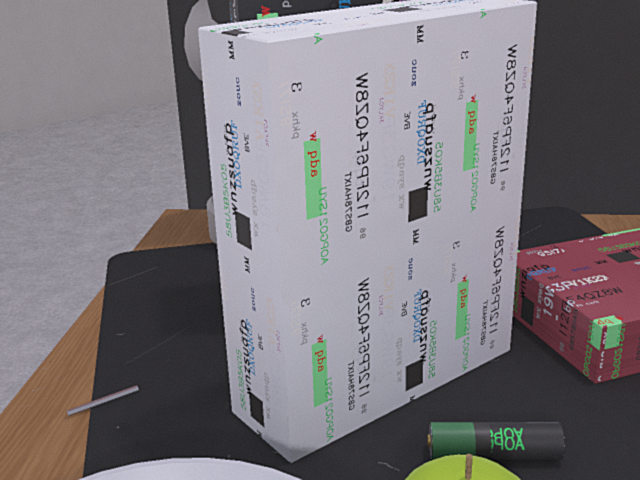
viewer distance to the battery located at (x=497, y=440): 38.4cm
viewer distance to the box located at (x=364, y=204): 37.1cm
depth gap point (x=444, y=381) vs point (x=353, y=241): 8.0cm
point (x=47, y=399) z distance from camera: 45.6cm
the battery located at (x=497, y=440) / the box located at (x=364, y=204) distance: 13.4cm
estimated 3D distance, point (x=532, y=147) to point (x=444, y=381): 40.3cm
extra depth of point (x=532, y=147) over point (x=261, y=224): 43.4cm
